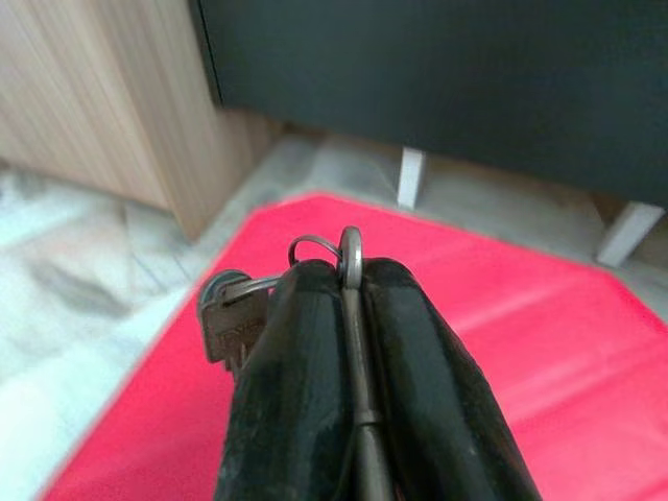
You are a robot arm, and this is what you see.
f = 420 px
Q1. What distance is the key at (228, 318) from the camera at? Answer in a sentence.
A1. The distance from the camera to the key at (228, 318) is 11.6 cm.

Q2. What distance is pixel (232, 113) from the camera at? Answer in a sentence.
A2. The distance from the camera to pixel (232, 113) is 80.5 cm.

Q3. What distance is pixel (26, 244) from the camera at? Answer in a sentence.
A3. The distance from the camera to pixel (26, 244) is 86.0 cm.

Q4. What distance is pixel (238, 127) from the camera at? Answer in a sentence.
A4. The distance from the camera to pixel (238, 127) is 83.4 cm.

